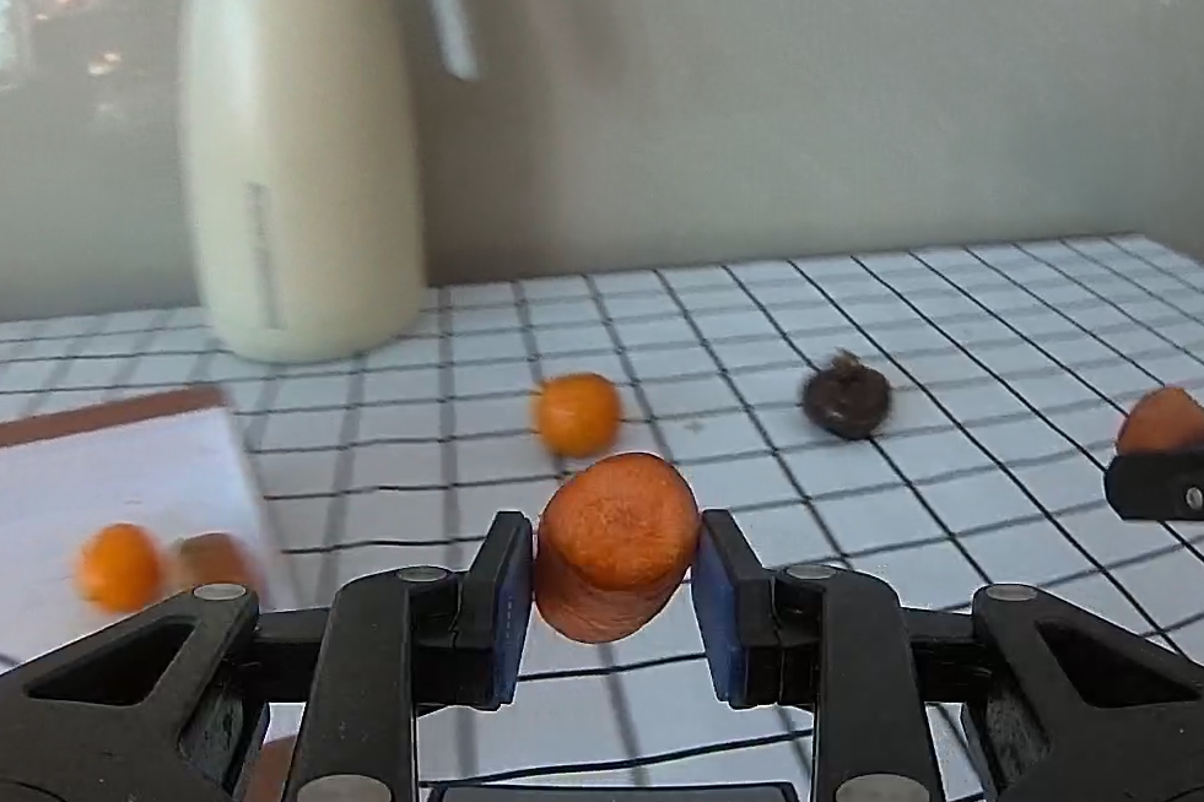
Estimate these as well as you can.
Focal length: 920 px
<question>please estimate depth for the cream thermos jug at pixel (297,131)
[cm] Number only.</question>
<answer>44.7</answer>
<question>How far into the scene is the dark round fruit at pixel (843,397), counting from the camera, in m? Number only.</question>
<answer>0.405</answer>
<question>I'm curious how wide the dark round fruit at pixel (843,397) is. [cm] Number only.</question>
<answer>3.9</answer>
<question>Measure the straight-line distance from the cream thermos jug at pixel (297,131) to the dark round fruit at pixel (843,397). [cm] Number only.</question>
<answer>30.0</answer>
